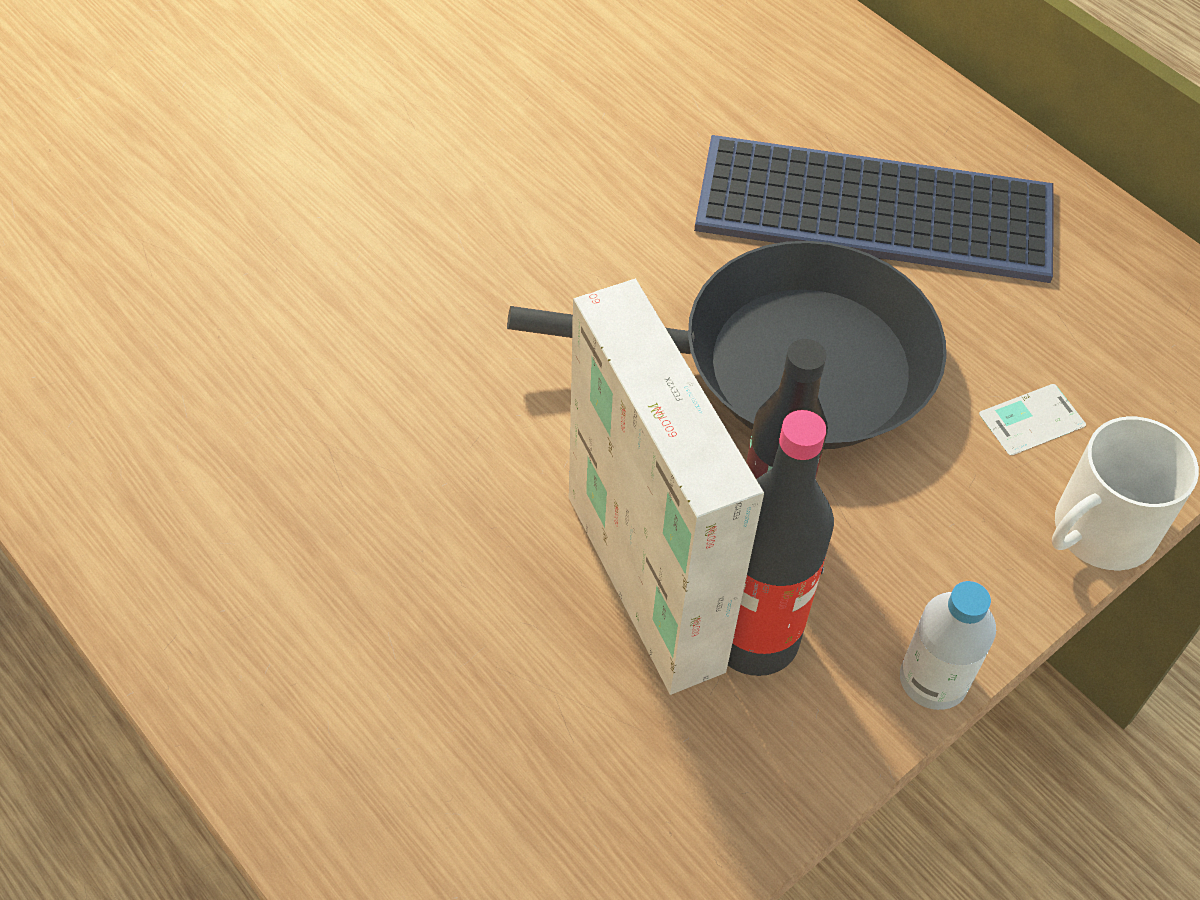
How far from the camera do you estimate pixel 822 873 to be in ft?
6.784

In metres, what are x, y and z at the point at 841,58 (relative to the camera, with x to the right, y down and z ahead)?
(0.269, -0.436, 1.721)

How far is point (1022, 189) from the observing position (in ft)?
5.217

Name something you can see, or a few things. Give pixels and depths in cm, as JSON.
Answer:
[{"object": "mug", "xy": [1137, 475], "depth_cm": 137.5}, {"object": "pan", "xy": [821, 305], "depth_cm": 151.0}]

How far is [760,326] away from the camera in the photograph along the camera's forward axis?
4.898ft

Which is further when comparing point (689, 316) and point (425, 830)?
point (689, 316)

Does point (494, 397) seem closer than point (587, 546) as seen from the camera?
No

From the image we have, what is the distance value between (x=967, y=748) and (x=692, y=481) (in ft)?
4.158

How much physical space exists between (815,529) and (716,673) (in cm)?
20.7

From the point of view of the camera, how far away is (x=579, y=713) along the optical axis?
1260mm

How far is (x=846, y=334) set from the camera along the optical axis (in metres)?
1.490

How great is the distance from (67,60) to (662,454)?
97.0 centimetres

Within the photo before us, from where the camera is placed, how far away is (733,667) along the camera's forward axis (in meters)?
1.285

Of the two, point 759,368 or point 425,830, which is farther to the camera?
point 759,368

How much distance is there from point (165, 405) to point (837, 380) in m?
0.625

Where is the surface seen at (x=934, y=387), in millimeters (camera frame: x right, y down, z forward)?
(304, -57, 1405)

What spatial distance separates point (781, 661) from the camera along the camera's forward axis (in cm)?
127.2

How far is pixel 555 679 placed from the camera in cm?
127.7
